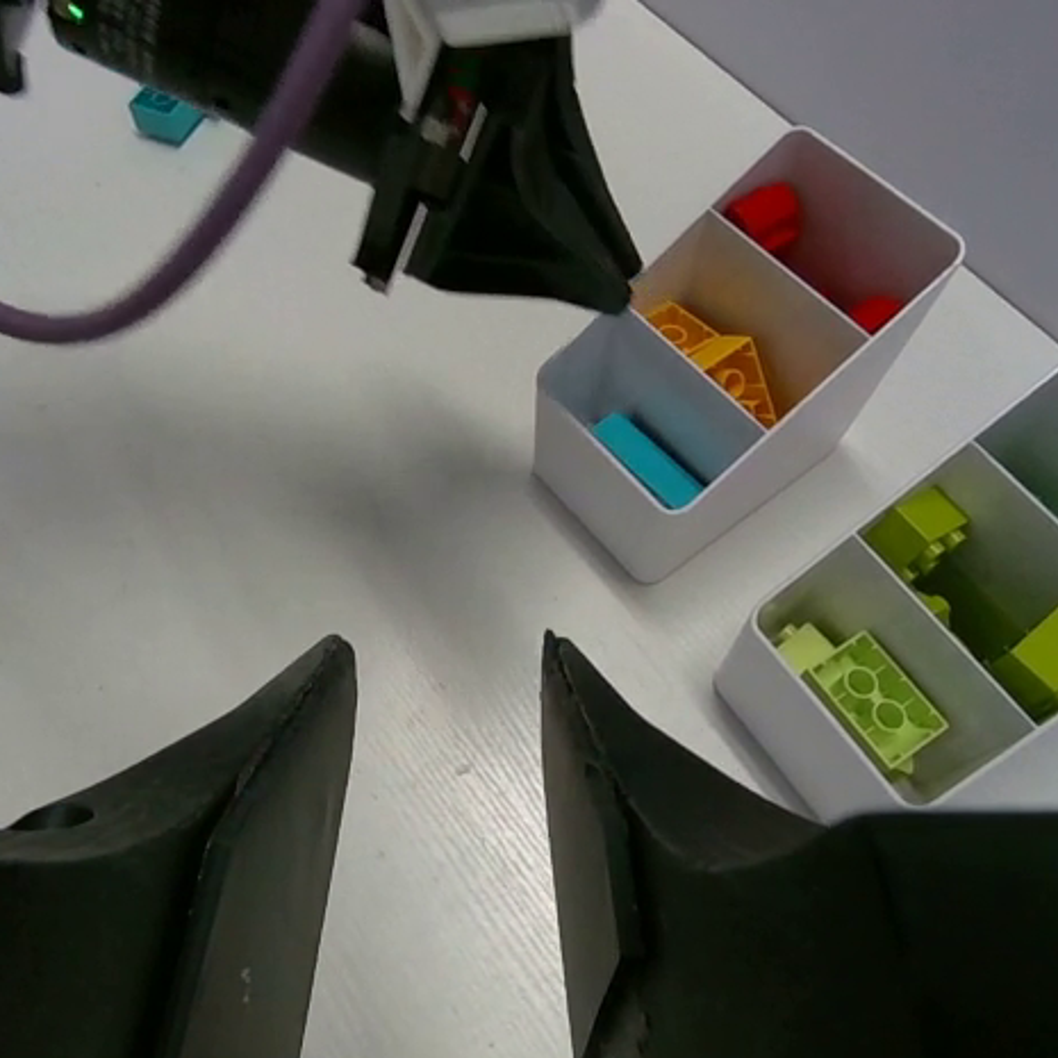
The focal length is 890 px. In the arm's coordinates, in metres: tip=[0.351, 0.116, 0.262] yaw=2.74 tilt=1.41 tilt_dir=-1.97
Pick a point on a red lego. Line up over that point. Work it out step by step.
Red lego: pixel (765, 215)
Where the gripper would land: (450, 899)
Error right in the image: about 0.133 m
Error up in the image: about 0.270 m
Image right, in the arm's axes = (cos(yaw), sin(yaw)) = (cos(2.74), sin(2.74)) = (-0.920, 0.391)
Image up, in the arm's axes = (-sin(yaw), cos(yaw)) = (-0.391, -0.920)
Move = error right * image right + error up * image up = 0.133 * (-0.920, 0.391) + 0.270 * (-0.391, -0.920) = (-0.228, -0.196) m
Target = tip + move = (0.351, 0.116) + (-0.228, -0.196) = (0.123, -0.080) m
Distance to move = sqrt((-0.228)^2 + (-0.196)^2) = 0.301 m
Lined up to begin with (within 0.02 m)? 0.301 >= 0.02, so no
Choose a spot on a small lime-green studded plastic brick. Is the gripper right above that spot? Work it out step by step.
Small lime-green studded plastic brick: pixel (1054, 660)
Where the gripper would land: (450, 899)
Error right in the image: about 0.210 m
Error up in the image: about 0.064 m
Image right, in the arm's axes = (cos(yaw), sin(yaw)) = (cos(2.74), sin(2.74)) = (-0.920, 0.391)
Image up, in the arm's axes = (-sin(yaw), cos(yaw)) = (-0.391, -0.920)
Move = error right * image right + error up * image up = 0.210 * (-0.920, 0.391) + 0.064 * (-0.391, -0.920) = (-0.218, 0.023) m
Target = tip + move = (0.351, 0.116) + (-0.218, 0.023) = (0.133, 0.139) m
Distance to move = sqrt((-0.218)^2 + 0.023^2) = 0.219 m
Lined up (within 0.02 m)? 0.219 >= 0.02, so no
